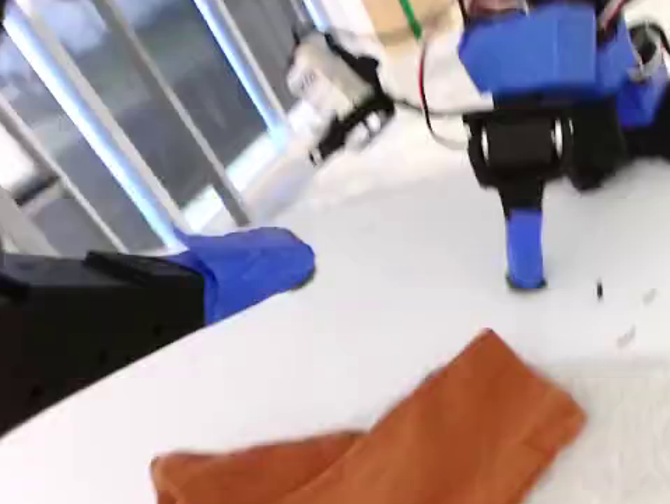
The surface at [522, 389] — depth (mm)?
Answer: I'd estimate 301 mm.
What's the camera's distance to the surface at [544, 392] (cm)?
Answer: Somewhere near 29.6 cm.
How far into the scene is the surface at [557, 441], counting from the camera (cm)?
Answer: 27.8 cm or so.
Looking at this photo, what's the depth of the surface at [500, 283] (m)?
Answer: The surface at [500, 283] sits about 0.399 m away.
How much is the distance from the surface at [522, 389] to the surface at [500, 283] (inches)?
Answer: Looks like 4.3 in.
